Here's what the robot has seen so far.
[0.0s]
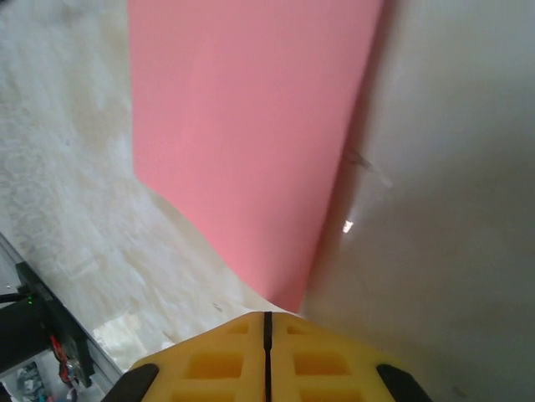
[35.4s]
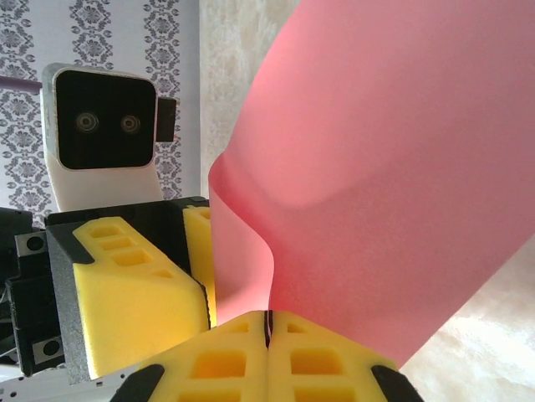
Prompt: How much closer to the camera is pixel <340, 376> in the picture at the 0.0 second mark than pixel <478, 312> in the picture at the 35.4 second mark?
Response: 97 millimetres

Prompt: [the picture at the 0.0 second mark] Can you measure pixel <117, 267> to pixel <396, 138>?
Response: 180 millimetres

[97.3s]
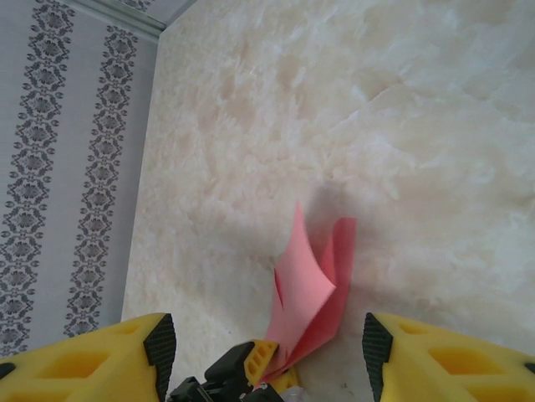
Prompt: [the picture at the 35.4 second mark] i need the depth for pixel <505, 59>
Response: 137 millimetres

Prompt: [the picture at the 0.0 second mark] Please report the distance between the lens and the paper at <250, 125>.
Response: 91 millimetres

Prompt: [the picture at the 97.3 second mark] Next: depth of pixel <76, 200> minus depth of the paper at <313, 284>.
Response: 458 millimetres

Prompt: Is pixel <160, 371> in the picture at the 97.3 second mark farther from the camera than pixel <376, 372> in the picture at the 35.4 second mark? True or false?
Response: True

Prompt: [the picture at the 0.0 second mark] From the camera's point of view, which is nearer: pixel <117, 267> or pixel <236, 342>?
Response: Pixel <236, 342>

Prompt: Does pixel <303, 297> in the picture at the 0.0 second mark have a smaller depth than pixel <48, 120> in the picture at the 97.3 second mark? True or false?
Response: True

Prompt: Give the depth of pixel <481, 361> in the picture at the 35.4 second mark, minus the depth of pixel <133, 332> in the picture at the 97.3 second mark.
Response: 80 millimetres

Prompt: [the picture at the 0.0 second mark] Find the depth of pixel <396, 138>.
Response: 66 millimetres

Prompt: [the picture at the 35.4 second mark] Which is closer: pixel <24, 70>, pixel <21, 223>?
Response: Pixel <21, 223>

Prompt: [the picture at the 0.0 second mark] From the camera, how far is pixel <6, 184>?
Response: 352 millimetres

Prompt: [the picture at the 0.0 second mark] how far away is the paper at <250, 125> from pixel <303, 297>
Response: 52 millimetres

